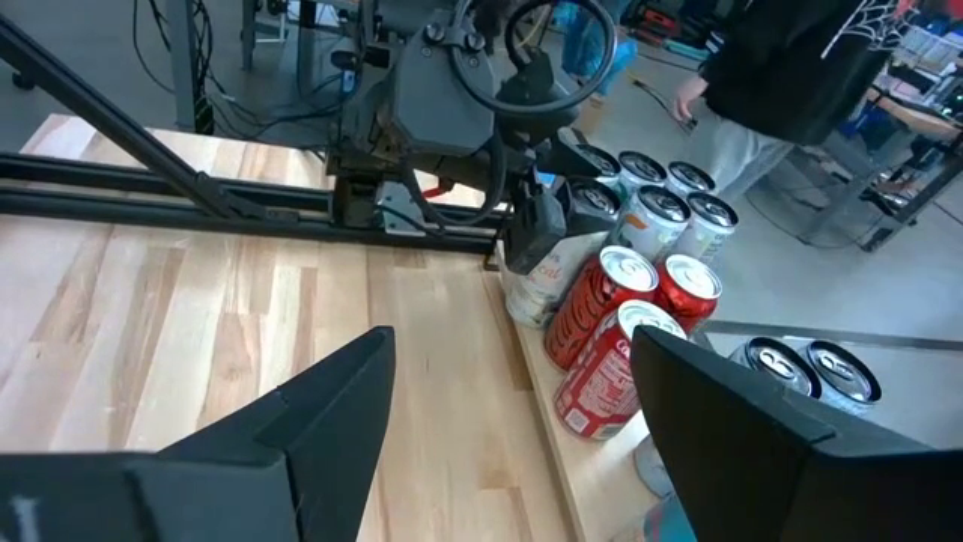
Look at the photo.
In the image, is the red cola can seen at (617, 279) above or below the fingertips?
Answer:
above
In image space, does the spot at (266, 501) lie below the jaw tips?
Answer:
yes
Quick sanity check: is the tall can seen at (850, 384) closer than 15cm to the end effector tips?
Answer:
no
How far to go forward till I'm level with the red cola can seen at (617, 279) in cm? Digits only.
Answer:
27.9
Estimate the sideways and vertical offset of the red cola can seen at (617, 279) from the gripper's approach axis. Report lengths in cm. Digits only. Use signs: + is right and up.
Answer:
10.4, -9.5
